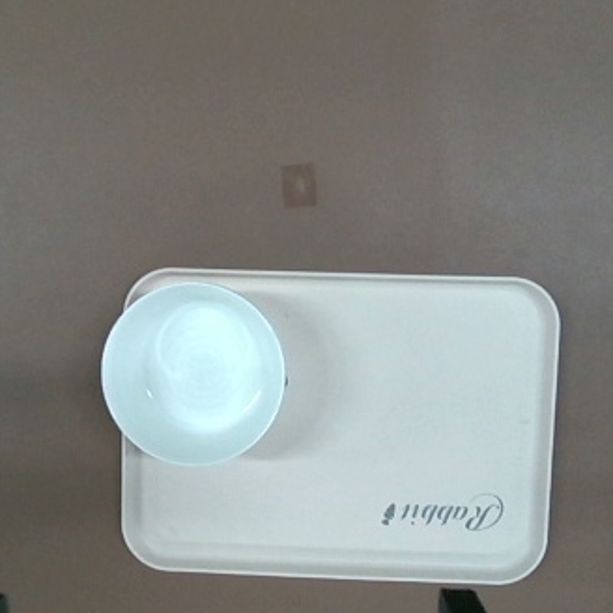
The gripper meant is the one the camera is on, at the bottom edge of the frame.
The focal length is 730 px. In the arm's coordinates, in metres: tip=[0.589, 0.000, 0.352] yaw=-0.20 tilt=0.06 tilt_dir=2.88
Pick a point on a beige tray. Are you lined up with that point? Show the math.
Beige tray: at (417, 419)
Spot straight below the gripper: (285, 386)
Offset right in the image ≈ 0.091 m
Offset up in the image ≈ -0.033 m
Image right, in the arm's axes = (cos(yaw), sin(yaw)) = (cos(-0.20), sin(-0.20)) = (0.980, -0.199)
Image up, in the arm's axes = (-sin(yaw), cos(yaw)) = (0.199, 0.980)
Move = offset right × image right + offset up × image up = 0.091 × (0.980, -0.199) + (-0.033) × (0.199, 0.980) = (0.083, -0.050) m
Target = tip + move = (0.589, 0.000) + (0.083, -0.050) = (0.672, -0.050) m
Distance to move = √(0.083² + (-0.050)²) = 0.097 m
Lined up (within 0.02 m)? 0.097 ≥ 0.02, so no
